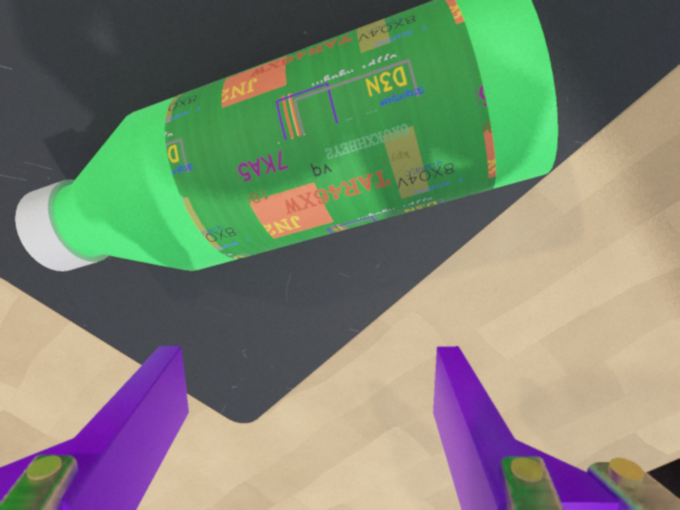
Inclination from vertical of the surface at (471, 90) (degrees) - 75 degrees
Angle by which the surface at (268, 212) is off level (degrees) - 15 degrees
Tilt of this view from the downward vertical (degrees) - 29 degrees
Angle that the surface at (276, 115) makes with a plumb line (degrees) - 55 degrees
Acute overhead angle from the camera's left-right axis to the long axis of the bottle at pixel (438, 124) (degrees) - 19 degrees
